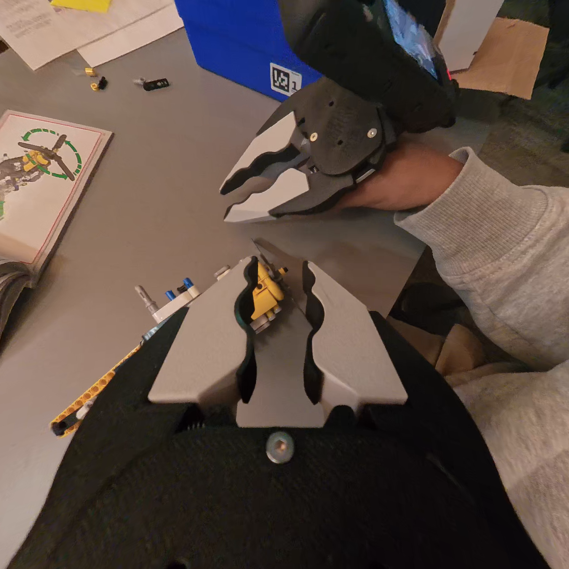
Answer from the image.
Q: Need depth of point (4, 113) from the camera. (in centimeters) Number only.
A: 28.2
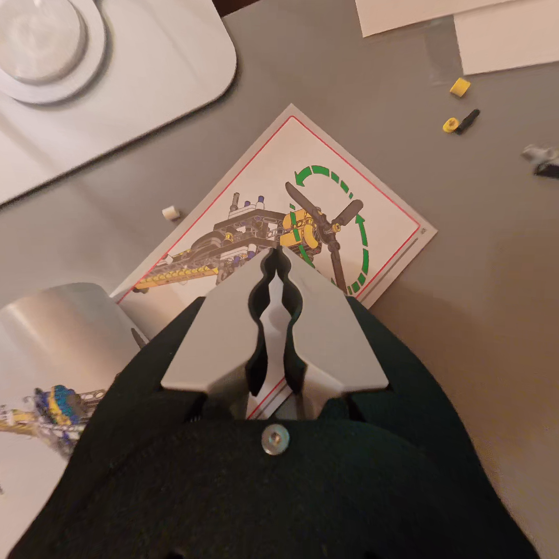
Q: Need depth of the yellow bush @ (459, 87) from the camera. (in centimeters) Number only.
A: 14.8
